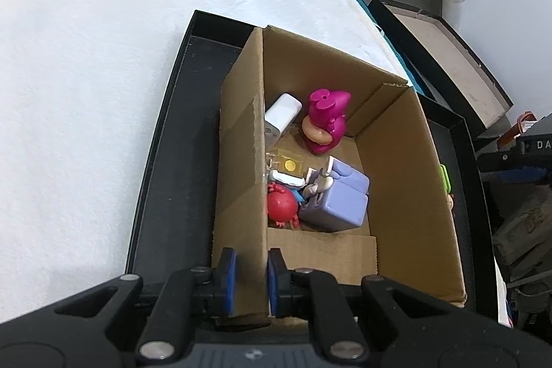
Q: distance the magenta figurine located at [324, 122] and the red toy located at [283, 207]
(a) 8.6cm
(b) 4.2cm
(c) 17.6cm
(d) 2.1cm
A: (a)
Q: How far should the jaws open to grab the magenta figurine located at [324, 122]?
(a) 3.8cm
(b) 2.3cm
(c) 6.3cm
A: (a)
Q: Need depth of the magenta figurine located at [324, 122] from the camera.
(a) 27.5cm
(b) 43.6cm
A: (a)
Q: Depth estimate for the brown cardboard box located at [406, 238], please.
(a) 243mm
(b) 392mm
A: (a)
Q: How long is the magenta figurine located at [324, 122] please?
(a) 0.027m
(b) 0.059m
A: (b)
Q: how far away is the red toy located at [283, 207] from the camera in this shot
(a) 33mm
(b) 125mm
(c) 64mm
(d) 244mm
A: (d)
